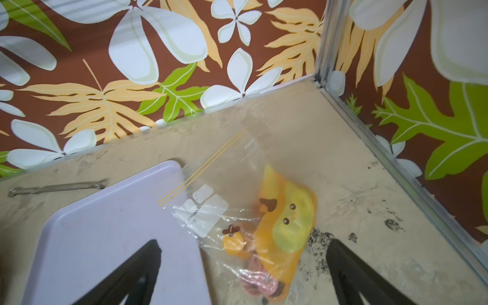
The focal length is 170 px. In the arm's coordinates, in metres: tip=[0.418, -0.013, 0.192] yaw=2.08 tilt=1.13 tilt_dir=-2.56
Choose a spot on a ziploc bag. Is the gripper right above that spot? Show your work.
Ziploc bag: pixel (248, 213)
Where the gripper would land: (262, 273)
Error right in the picture ≈ -0.013 m
Error up in the picture ≈ 0.060 m
Picture right, in the arm's axes = (cos(yaw), sin(yaw)) = (cos(2.08), sin(2.08)) = (-0.487, 0.873)
Picture up, in the arm's axes = (-sin(yaw), cos(yaw)) = (-0.873, -0.487)
Move = error right × picture right + error up × picture up = -0.013 × (-0.487, 0.873) + 0.060 × (-0.873, -0.487) = (-0.046, -0.041) m
Goal = tip + move = (0.418, -0.013) + (-0.046, -0.041) = (0.372, -0.054) m
Distance to move = √((-0.046)² + (-0.041)²) = 0.062 m
Lined up (within 0.02 m)? 0.062 ≥ 0.02, so no
